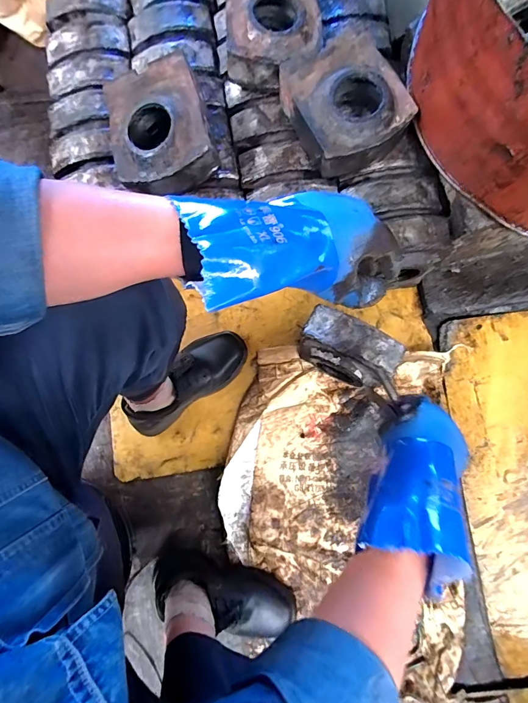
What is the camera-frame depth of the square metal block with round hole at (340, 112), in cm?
58.3
